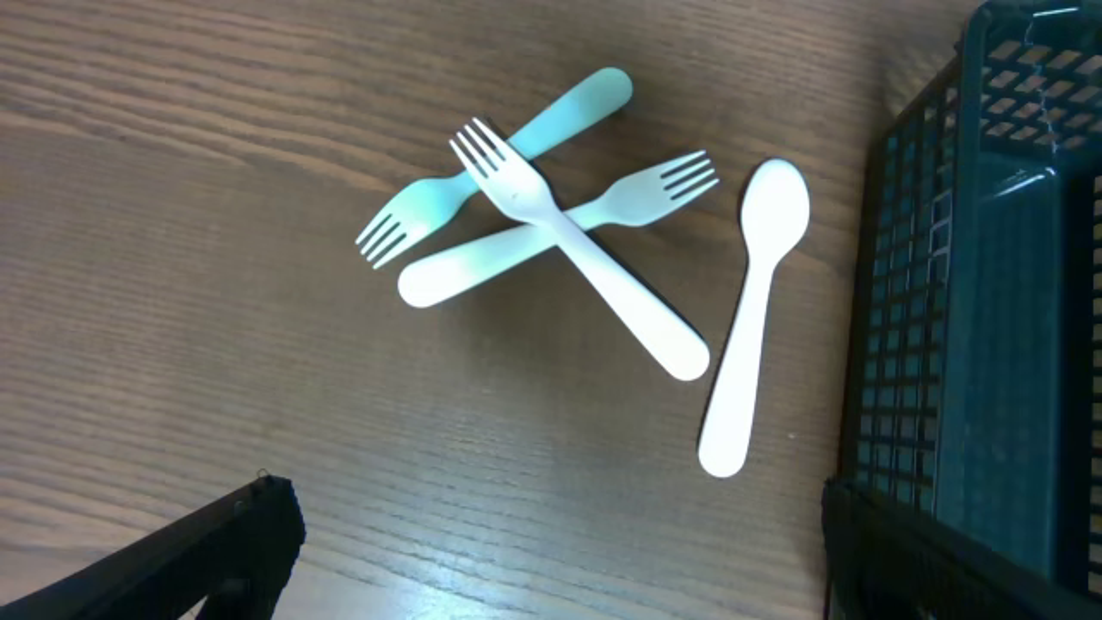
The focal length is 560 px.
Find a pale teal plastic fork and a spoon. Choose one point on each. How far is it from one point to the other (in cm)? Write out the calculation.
Pale teal plastic fork: pixel (426, 204), depth ~ 26.7 cm
Spoon: pixel (779, 200), depth ~ 28.0 cm
Gap across the image ~ 17.4 cm
Depth gap = 28.0 - 26.7 = 1.3 cm
Straight-line distance = sqrt(gap across the image**2 + depth gap**2) = sqrt(17.4**2 + 1.3**2) = 17.4 cm
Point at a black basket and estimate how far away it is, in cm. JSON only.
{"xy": [1023, 343], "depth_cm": 27.2}
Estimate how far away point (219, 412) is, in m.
0.26
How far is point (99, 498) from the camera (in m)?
0.25
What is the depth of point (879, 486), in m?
0.23
